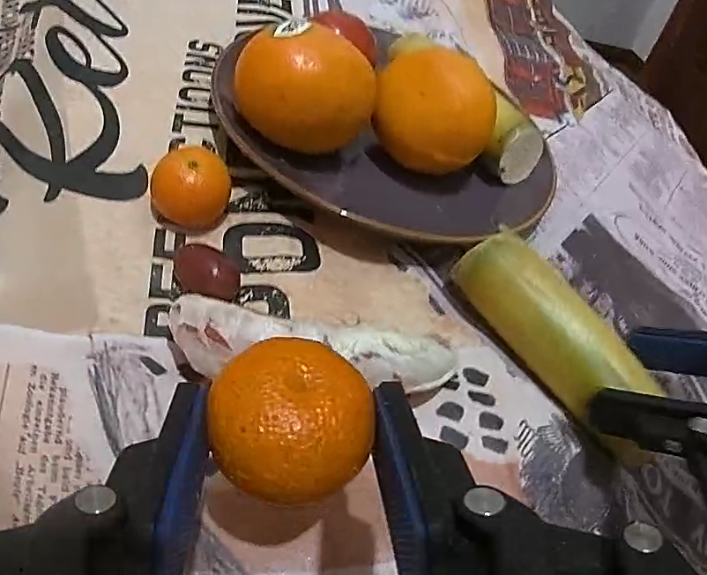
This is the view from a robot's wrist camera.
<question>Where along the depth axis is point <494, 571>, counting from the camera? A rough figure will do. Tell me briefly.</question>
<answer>Estimated at 65 millimetres.</answer>
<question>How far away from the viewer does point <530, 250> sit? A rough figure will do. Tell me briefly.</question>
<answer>216 millimetres, roughly.</answer>
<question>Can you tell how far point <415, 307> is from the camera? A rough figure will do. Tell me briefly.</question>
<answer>225 millimetres, roughly.</answer>
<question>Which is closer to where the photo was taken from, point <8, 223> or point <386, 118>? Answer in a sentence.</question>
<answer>That's point <8, 223>.</answer>
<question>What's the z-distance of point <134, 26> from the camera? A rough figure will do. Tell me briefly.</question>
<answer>Around 299 millimetres.</answer>
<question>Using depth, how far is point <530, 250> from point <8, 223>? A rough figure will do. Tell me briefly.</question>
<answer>Around 218 millimetres.</answer>
